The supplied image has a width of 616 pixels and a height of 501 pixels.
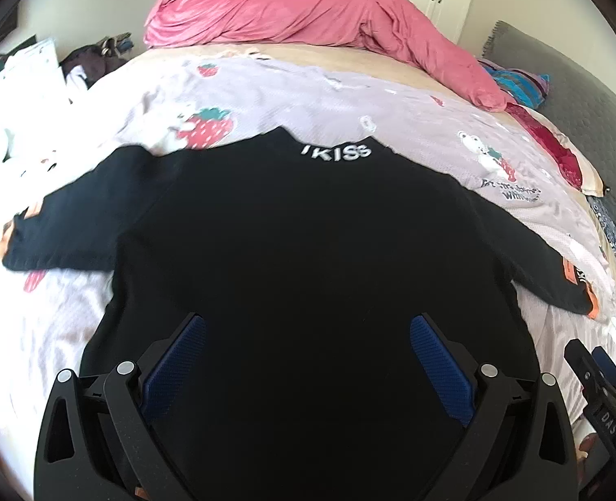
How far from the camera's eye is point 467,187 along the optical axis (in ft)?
1.055

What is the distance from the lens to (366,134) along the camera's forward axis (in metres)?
0.354

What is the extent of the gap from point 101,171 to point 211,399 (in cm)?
27.2

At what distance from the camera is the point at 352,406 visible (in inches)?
5.87

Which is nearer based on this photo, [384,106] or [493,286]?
[493,286]

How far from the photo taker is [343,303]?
0.196m

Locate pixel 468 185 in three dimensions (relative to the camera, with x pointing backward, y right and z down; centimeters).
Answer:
(-32.5, 25.0, -10.0)

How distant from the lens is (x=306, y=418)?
141mm

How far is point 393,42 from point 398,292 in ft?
3.891

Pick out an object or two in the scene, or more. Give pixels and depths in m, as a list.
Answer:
- black sweater (306,249): 0.214 m

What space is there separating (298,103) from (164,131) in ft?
0.749

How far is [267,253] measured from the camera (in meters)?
0.208

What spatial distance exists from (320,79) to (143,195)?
17.98 inches

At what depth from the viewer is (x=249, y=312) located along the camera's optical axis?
18.0cm

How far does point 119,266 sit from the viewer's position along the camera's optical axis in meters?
0.166

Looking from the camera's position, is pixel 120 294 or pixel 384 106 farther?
pixel 384 106

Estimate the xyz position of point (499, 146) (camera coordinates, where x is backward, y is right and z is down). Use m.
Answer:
(-0.462, 0.491, -0.265)

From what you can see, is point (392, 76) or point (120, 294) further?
point (392, 76)
